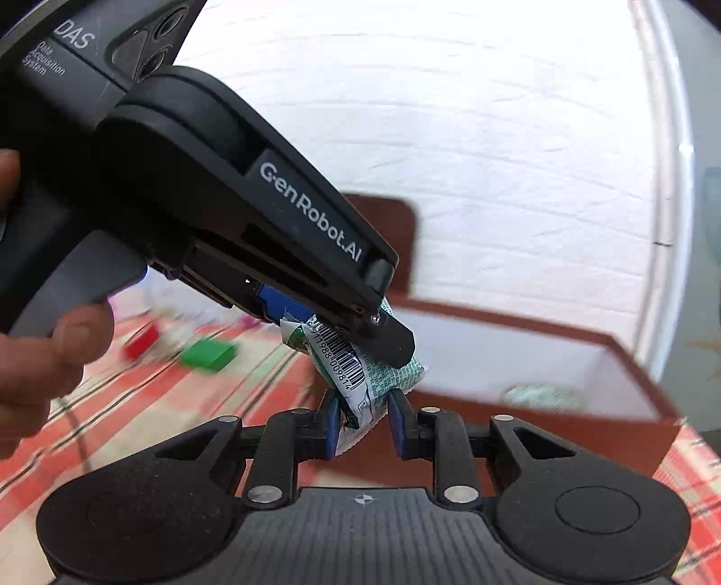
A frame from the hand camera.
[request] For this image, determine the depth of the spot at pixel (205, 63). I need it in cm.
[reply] 48.2
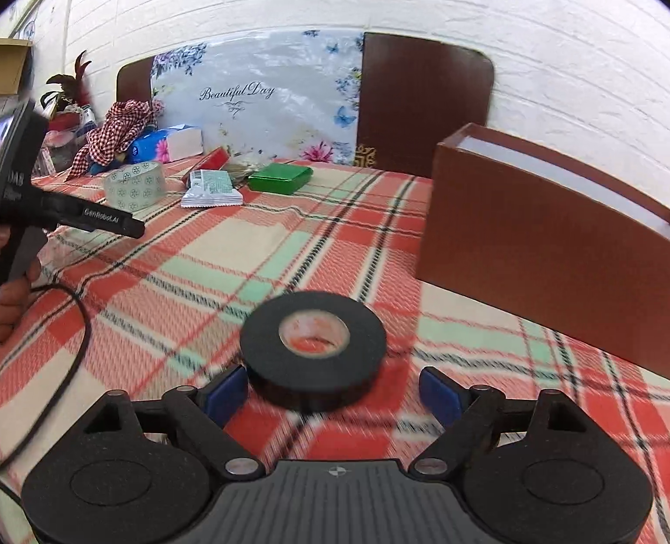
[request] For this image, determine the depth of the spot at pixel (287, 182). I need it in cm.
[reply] 37.0
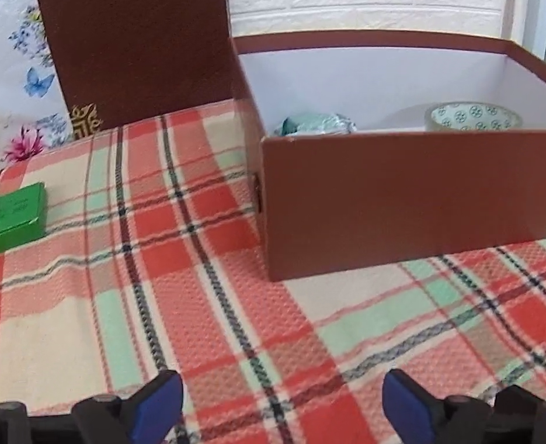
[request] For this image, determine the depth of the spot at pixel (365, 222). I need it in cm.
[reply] 25.3
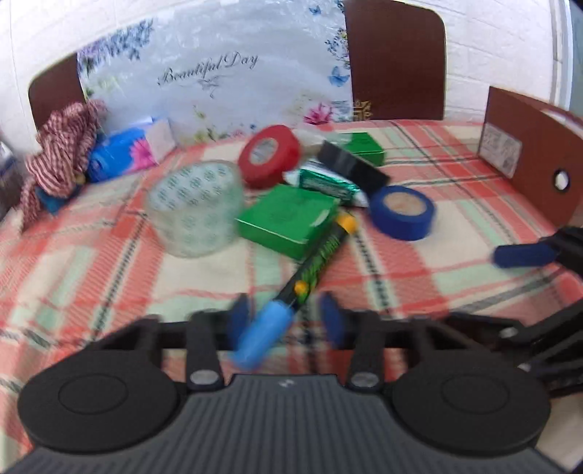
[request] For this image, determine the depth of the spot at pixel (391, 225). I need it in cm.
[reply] 19.8
